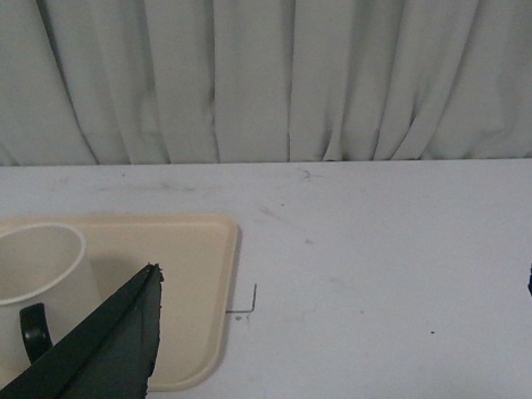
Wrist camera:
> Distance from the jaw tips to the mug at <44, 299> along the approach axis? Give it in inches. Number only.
6.3
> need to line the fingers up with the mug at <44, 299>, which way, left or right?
left
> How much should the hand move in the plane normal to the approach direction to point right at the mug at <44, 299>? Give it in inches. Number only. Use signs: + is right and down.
-7.5, 7.2
